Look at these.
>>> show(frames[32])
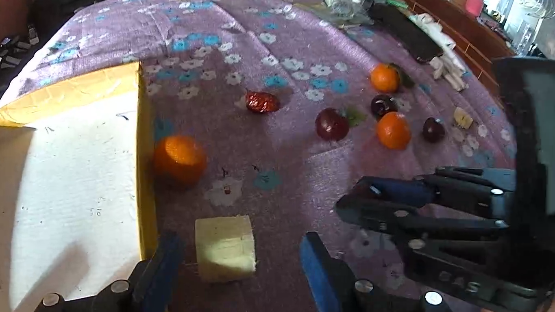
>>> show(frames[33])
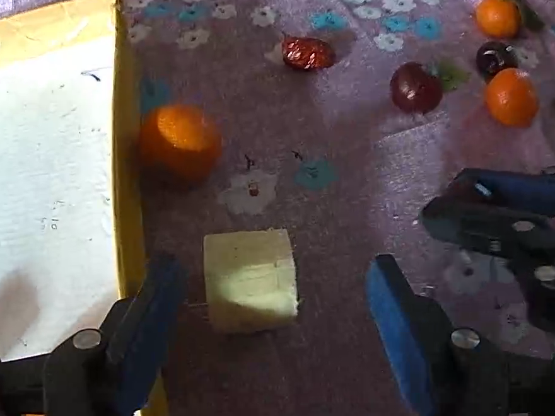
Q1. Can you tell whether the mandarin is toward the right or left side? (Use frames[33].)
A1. Left.

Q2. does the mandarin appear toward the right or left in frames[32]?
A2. Left.

